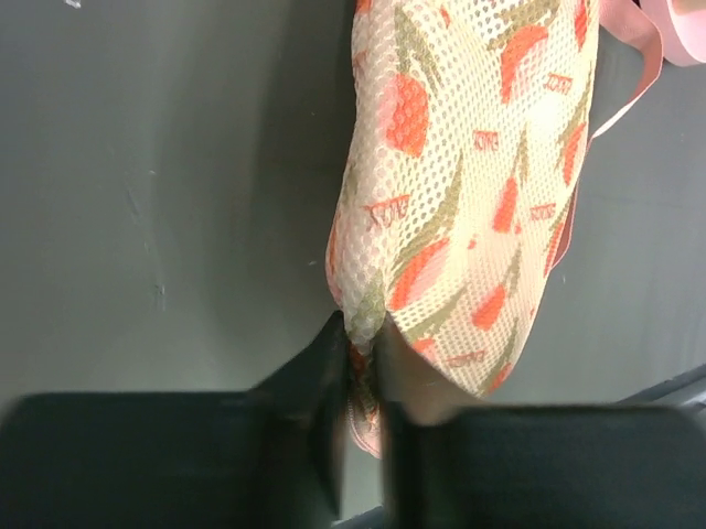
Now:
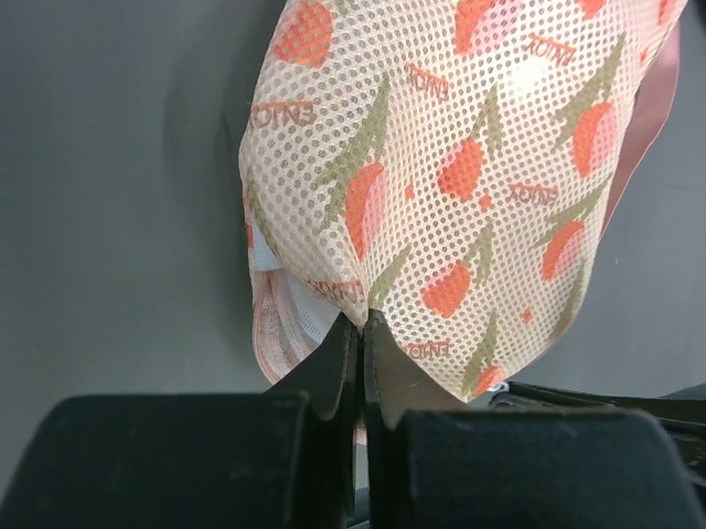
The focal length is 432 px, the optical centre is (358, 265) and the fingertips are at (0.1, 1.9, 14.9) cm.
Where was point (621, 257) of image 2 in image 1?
[572, 274]
